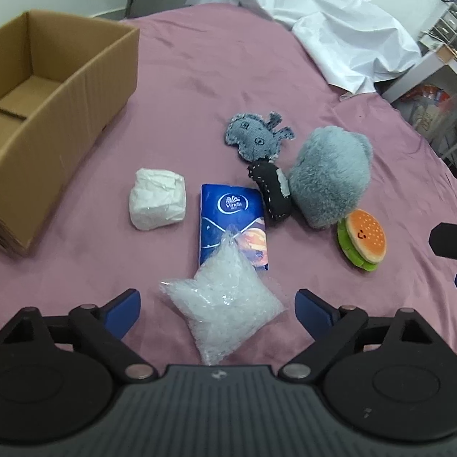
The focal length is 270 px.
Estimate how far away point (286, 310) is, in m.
0.199
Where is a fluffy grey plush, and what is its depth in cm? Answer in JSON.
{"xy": [329, 178], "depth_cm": 19.9}
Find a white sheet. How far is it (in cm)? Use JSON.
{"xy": [357, 45], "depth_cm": 51.3}
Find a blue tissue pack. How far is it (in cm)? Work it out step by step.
Position in the image: (236, 208)
Endpoints: (200, 225), (265, 227)
Apparent size = sqrt((265 - 200)^2 + (227 - 225)^2) = 65 px
Physical size: about 5.1 cm
Depth = focal length * physical size / apparent size = 270 * 5.1 / 65 = 21.2 cm
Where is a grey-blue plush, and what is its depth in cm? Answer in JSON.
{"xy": [254, 136], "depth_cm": 25.9}
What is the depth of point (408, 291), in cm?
24.1
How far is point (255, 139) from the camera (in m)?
0.257
